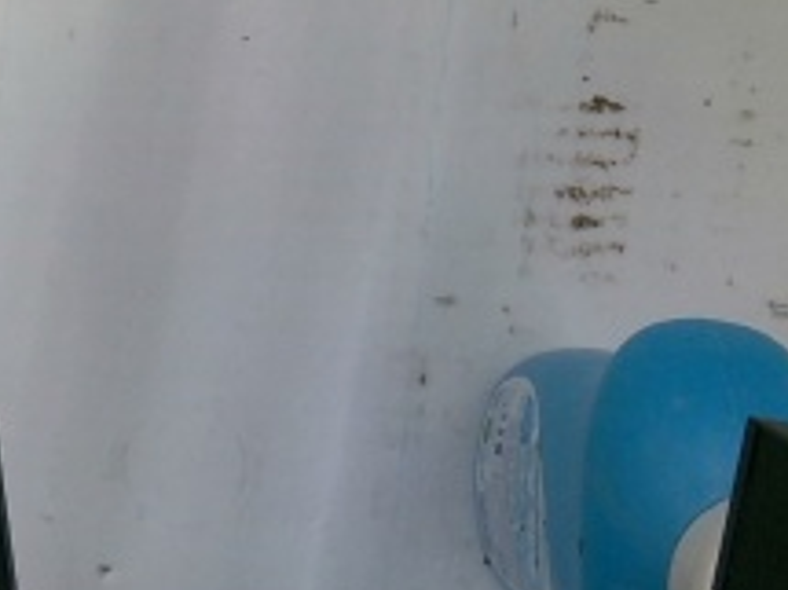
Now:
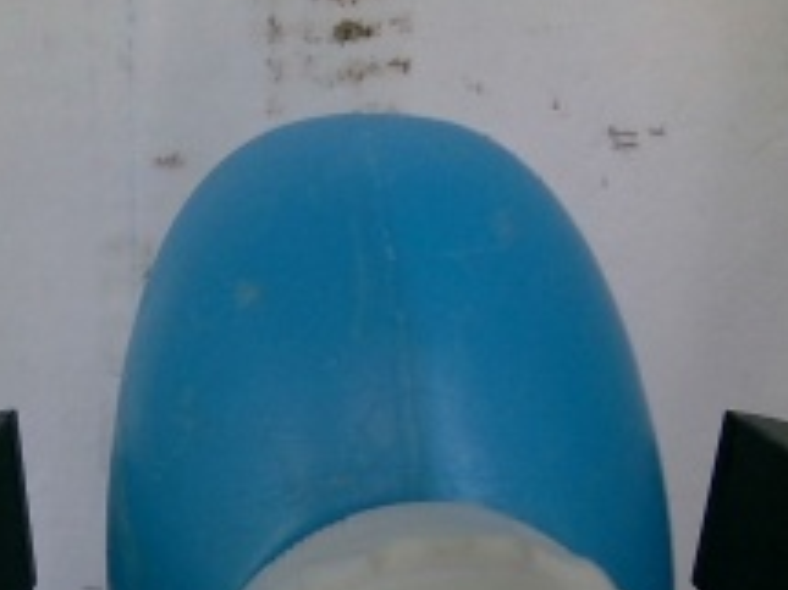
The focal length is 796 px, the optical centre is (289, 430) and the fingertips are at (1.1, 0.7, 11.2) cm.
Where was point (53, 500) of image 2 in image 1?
[331, 534]
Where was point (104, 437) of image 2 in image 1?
[378, 491]
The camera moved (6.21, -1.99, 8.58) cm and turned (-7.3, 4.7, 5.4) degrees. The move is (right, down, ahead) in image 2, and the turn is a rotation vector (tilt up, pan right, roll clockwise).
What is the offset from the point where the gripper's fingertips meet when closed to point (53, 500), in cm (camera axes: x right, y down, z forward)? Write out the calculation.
In image 1: (331, 534)
Lens distortion: small
With the camera's turn undone = (331, 534) rotated by (7.3, -4.7, -5.4) degrees = (270, 431)
Shift in x = 270 - 53 = 217 px
Pixels from centre = 270 - 289 = -19 px
Depth = (focal length · move right - pixels from centre · move ahead) / shift = (796 · 6.21 - (-19) · 8.58) / 217 = (4943.16 - (-163.02)) / 217 = 5106.18 / 217 = 23.5 cm
Right of the camera = (x - centre x) · depth / focal length = (53 - 289) · 23.5 / 796 = -7.0 cm
Down from the camera = (y - centre y) · depth / focal length = (500 - 430) · 23.5 / 796 = 2.1 cm
Offset = (right, down, depth) - fingertips = (-7.0, 2.1, 23.5) - (1.1, 0.7, 11.2) = (-8.1, 1.4, 12.3) cm
Would closing now pinch that exact spot? no
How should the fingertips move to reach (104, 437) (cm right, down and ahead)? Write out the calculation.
In image 1: (378, 491)
Lens distortion: small
With the camera's turn undone = (378, 491) rotated by (7.3, -4.7, -5.4) degrees = (313, 384)
Shift in x = 313 - 104 = 209 px
Pixels from centre = 313 - 289 = 24 px
Depth = (focal length · move right - pixels from centre · move ahead) / shift = (796 · 6.21 - 24 · 8.58) / 209 = (4943.16 - 205.92) / 209 = 4737.24 / 209 = 22.7 cm
Right of the camera = (x - centre x) · depth / focal length = (104 - 289) · 22.7 / 796 = -5.3 cm
Down from the camera = (y - centre y) · depth / focal length = (437 - 430) · 22.7 / 796 = 0.2 cm
Offset = (right, down, depth) - fingertips = (-5.3, 0.2, 22.7) - (1.1, 0.7, 11.2) = (-6.4, -0.5, 11.5) cm
Would closing now pinch that exact spot? no
